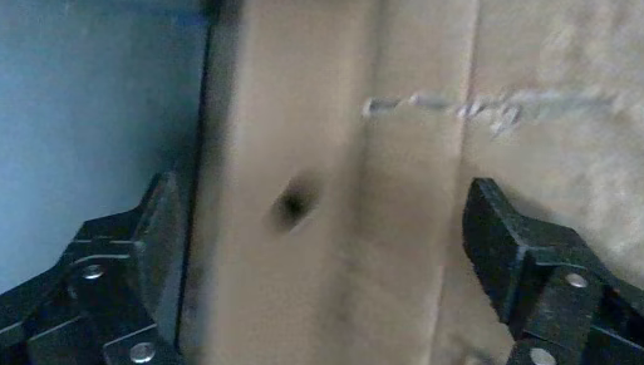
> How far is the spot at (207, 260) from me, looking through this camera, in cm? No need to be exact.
Maybe 24 cm.
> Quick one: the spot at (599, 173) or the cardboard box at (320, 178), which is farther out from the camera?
the cardboard box at (320, 178)
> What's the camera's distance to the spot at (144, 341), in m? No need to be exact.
The spot at (144, 341) sits about 0.09 m away.
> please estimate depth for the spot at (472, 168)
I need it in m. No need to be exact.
0.17 m from the camera.
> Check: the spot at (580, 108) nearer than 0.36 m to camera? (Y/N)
Y
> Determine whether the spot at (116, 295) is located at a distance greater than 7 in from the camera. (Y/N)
N
